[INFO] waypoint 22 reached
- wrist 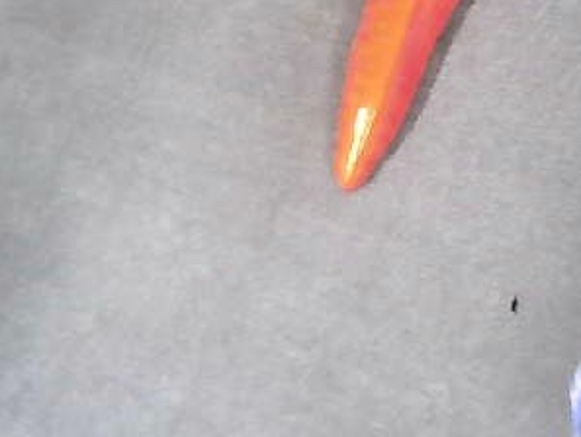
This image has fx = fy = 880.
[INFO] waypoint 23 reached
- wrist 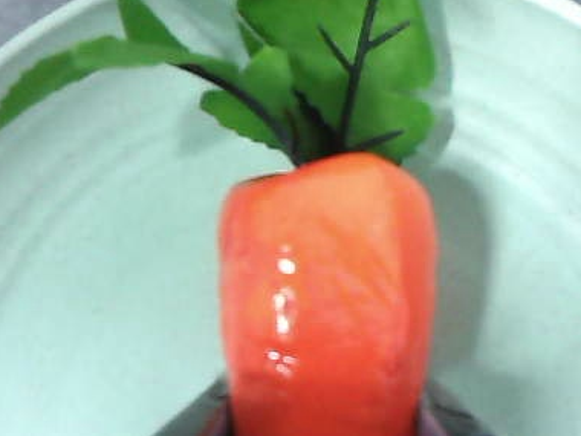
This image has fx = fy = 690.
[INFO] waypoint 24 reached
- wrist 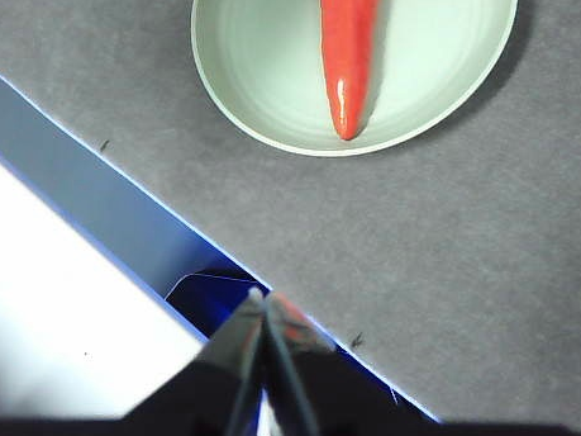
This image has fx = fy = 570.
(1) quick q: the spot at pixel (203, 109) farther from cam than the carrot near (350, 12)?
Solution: yes
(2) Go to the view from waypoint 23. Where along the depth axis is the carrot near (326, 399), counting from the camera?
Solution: ~10.3 cm
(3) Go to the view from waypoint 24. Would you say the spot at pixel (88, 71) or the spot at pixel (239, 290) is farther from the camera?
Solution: the spot at pixel (239, 290)
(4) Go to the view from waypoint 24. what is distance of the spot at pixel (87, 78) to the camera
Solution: ~40.9 cm
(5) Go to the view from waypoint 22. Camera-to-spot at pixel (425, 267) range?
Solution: ~34.8 cm
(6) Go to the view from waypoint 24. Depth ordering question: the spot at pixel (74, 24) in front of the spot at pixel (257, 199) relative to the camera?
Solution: no
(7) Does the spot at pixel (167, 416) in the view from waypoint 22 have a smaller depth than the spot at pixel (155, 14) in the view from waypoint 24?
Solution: yes
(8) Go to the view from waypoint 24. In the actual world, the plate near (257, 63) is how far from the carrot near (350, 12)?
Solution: ~7.4 cm
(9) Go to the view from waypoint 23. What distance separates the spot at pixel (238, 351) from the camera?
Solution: ~10.9 cm
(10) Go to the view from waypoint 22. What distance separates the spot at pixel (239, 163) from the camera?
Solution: ~37.5 cm
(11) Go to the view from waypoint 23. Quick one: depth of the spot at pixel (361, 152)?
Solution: ~12.7 cm
